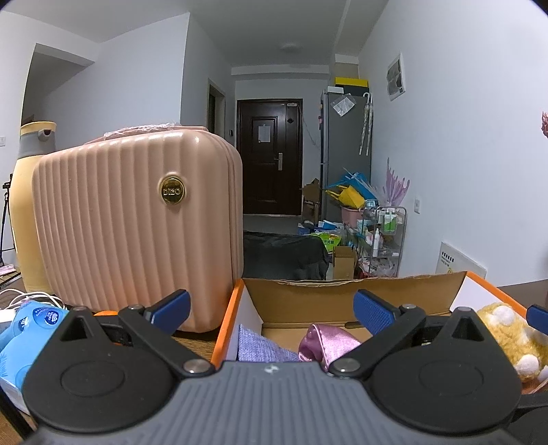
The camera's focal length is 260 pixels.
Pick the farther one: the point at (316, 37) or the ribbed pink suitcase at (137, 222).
the point at (316, 37)
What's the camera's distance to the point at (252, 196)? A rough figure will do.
4.6 meters
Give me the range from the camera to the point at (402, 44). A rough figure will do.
1.4 meters
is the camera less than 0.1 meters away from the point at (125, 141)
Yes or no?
no
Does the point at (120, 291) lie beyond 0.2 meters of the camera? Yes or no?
yes
